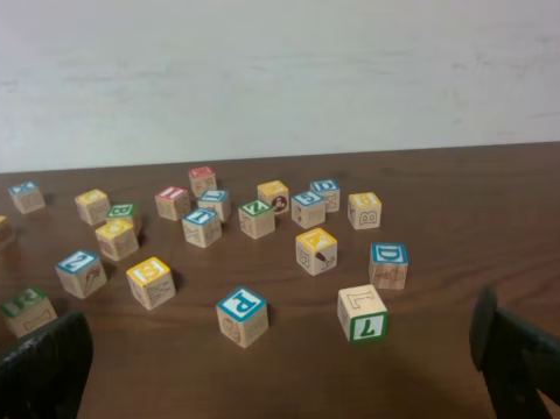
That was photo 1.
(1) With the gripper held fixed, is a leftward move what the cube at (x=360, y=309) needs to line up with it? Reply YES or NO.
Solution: YES
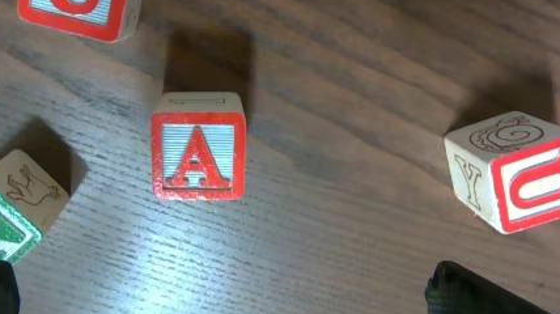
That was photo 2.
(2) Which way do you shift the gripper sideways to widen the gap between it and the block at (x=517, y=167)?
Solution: left
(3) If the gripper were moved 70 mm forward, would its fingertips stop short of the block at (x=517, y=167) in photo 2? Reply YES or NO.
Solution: NO
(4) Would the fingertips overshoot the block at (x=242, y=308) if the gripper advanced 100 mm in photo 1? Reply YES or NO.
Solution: NO
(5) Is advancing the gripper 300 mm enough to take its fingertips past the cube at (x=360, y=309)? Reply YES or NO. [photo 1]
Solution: YES
